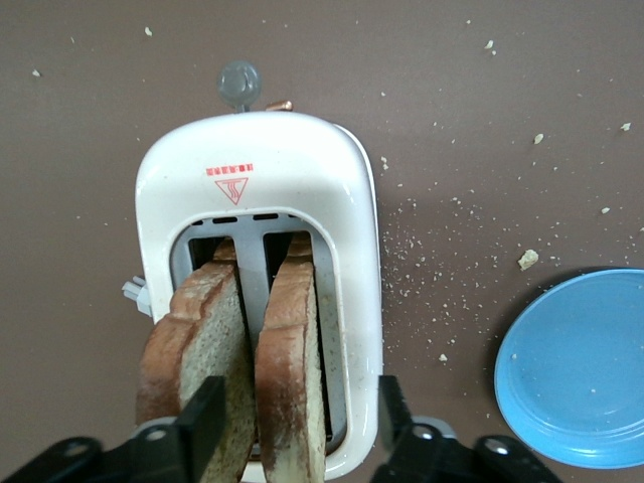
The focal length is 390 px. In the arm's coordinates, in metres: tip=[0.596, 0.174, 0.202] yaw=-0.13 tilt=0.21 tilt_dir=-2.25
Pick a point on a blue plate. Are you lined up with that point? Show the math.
Blue plate: at (569, 372)
Where the gripper would land: (300, 393)
Gap right in the picture: about 0.218 m
Gap up in the picture: about -0.113 m (measured in the arm's xy plane; from this camera angle, the point appears above the landing spot)
Picture right, in the arm's axes = (cos(yaw), sin(yaw)) = (cos(-0.13), sin(-0.13)) = (0.992, -0.130)
Picture up, in the arm's axes = (-sin(yaw), cos(yaw)) = (0.130, 0.992)
Move = gap right * picture right + gap up * picture up = 0.218 * (0.992, -0.130) + (-0.113) * (0.130, 0.992) = (0.202, -0.140) m
Goal = tip + move = (0.596, 0.174) + (0.202, -0.140) = (0.798, 0.034) m
Distance to move = sqrt(0.202^2 + (-0.140)^2) = 0.246 m
Lined up (within 0.02 m)? 0.246 >= 0.02, so no
